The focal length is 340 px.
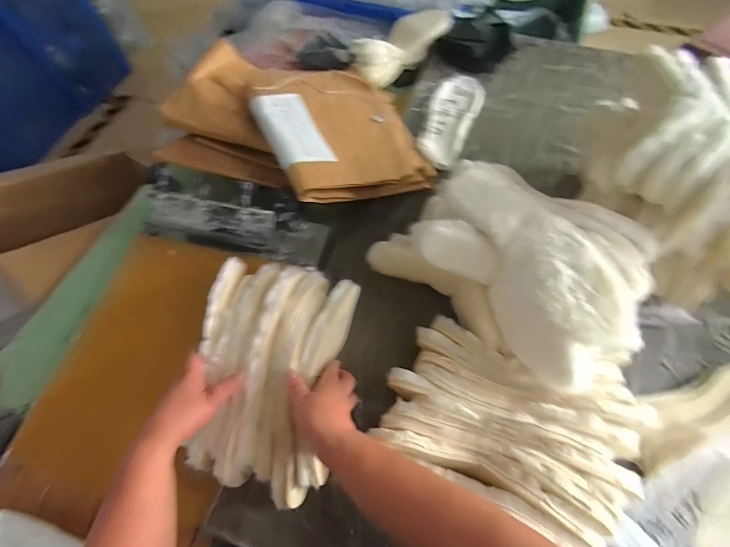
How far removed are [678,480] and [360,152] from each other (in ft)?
2.195

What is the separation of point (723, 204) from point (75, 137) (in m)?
2.684

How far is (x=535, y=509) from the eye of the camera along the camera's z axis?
1.239 feet

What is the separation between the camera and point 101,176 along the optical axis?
106.6 centimetres

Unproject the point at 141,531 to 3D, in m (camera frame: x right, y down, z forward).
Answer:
(-0.205, 0.237, 0.311)

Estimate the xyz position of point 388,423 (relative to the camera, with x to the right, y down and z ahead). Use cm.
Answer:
(3.1, 19.8, 44.6)

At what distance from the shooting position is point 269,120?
63.7cm

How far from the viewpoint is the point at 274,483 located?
1.353ft

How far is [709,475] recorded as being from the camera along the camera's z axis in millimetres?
424

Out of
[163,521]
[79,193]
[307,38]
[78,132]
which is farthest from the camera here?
[78,132]

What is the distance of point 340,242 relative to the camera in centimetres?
63.7

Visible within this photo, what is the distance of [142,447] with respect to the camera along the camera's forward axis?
0.354m

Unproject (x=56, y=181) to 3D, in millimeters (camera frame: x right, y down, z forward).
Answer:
(-900, -269, 991)

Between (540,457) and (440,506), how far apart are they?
16.8 centimetres

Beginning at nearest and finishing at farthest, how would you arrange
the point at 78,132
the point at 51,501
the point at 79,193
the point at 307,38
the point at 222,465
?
the point at 222,465
the point at 51,501
the point at 307,38
the point at 79,193
the point at 78,132

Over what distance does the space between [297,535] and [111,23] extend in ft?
9.230

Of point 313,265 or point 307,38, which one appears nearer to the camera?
point 313,265

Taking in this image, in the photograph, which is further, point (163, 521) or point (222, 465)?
point (222, 465)

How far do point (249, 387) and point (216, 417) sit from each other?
0.063 m

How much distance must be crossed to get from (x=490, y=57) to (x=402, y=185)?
0.474 metres

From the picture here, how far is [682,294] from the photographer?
20.67 inches

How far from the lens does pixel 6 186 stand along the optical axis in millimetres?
904

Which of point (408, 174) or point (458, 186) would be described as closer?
point (458, 186)
